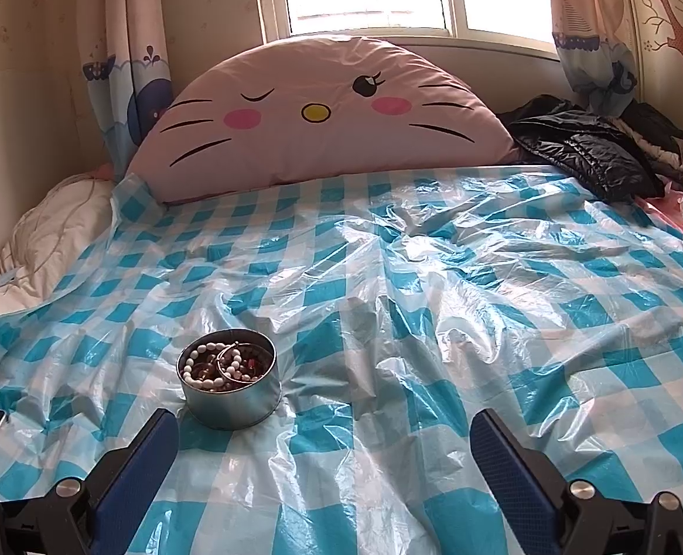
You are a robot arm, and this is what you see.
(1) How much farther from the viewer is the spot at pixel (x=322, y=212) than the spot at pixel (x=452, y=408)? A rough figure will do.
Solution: I'd say 0.51 meters.
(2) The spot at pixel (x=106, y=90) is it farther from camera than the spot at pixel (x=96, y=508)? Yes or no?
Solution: Yes.
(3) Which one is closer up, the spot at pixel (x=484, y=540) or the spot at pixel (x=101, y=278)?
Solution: The spot at pixel (x=484, y=540), it seems.
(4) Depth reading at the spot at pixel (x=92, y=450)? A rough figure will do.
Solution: Approximately 0.26 meters.
